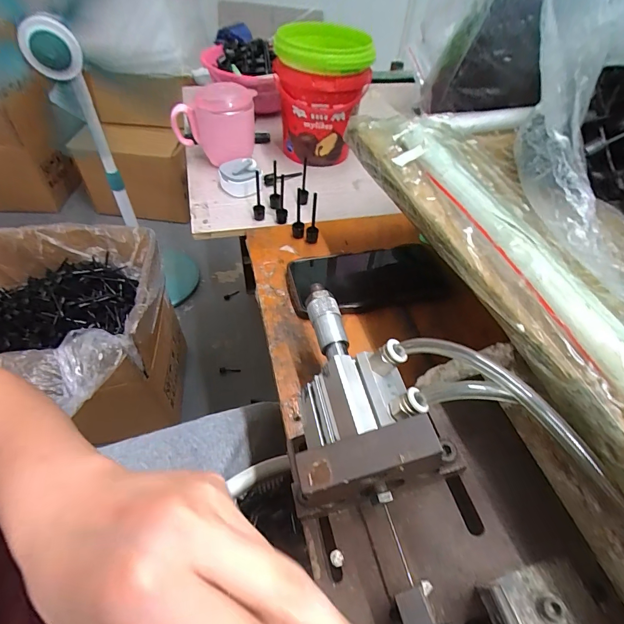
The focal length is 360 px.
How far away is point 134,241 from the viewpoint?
0.833 meters

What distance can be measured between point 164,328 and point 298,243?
603 millimetres

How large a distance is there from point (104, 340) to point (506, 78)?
2.288 feet

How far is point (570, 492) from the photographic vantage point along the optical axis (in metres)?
0.216

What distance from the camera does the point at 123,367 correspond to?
70.2cm

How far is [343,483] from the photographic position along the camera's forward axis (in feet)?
0.561

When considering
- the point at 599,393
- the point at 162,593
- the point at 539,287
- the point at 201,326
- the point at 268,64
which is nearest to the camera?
the point at 162,593

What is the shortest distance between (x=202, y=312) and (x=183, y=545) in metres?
1.220

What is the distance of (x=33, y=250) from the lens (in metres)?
0.855

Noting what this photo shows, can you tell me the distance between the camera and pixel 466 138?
31.7cm

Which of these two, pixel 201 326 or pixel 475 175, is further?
pixel 201 326

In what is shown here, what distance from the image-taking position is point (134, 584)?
11.1 centimetres

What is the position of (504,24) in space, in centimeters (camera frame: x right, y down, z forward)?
(18.7, -27.8, 34.7)

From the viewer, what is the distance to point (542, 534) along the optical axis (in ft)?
0.644

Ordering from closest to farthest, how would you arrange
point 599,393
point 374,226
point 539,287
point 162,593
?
point 162,593 < point 599,393 < point 539,287 < point 374,226

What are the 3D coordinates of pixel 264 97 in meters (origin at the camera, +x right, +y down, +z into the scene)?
(-0.081, -0.361, 0.604)

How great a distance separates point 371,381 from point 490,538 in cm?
10.8

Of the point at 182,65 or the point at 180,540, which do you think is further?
the point at 182,65

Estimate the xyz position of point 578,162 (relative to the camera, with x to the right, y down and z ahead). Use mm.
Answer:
(180, -101, 243)

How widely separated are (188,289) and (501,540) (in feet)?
4.189

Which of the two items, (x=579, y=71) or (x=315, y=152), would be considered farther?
(x=315, y=152)

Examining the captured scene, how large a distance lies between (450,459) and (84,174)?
1.719 meters

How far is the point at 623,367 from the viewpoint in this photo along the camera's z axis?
0.153 meters
